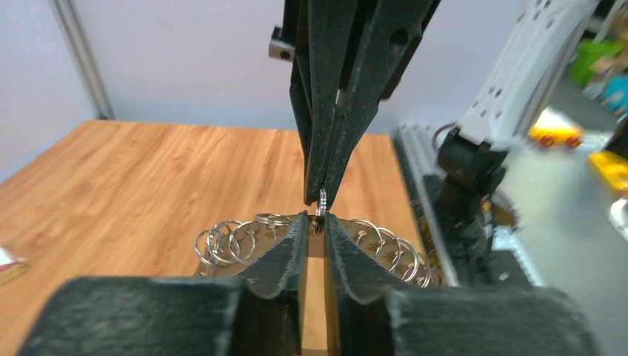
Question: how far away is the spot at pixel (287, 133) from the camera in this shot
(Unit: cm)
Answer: Along the camera's viewing axis, the spot at pixel (287, 133) is 73.4cm out.

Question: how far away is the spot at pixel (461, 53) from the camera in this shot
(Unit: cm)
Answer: Along the camera's viewing axis, the spot at pixel (461, 53) is 68.3cm out.

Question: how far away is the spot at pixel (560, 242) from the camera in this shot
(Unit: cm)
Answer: Along the camera's viewing axis, the spot at pixel (560, 242) is 49.7cm out.

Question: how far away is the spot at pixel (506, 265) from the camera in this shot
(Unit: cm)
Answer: Along the camera's viewing axis, the spot at pixel (506, 265) is 45.2cm out.

